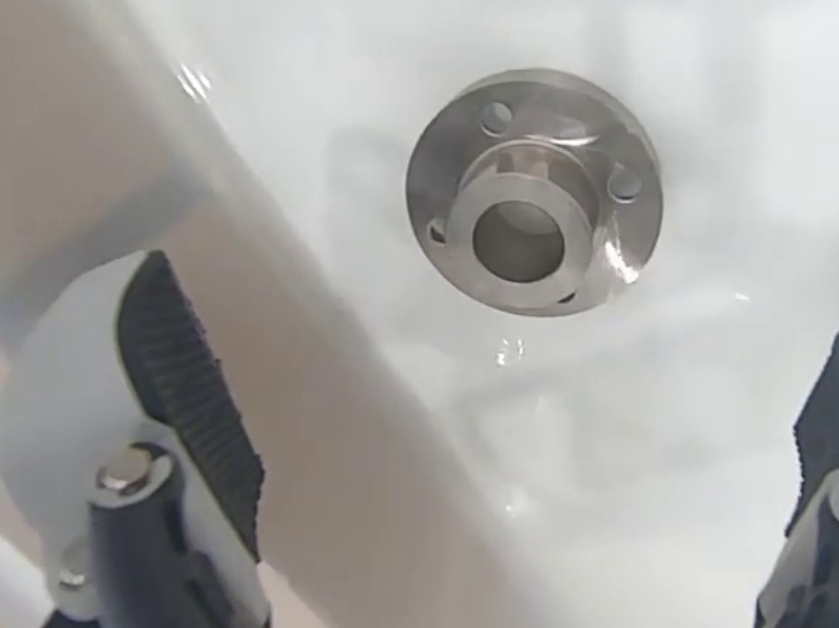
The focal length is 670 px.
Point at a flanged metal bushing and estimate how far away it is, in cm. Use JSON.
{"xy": [535, 191], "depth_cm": 13.3}
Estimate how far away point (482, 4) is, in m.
0.133
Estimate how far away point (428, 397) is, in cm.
18.9
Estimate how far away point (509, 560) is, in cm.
21.0
